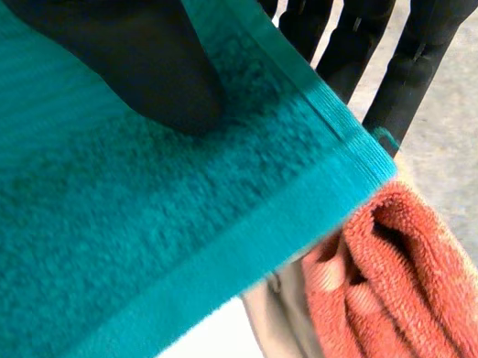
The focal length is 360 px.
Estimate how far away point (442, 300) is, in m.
0.161
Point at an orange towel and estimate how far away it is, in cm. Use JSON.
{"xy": [404, 309], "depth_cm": 16.5}
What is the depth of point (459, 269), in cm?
16.1
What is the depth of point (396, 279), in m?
0.167
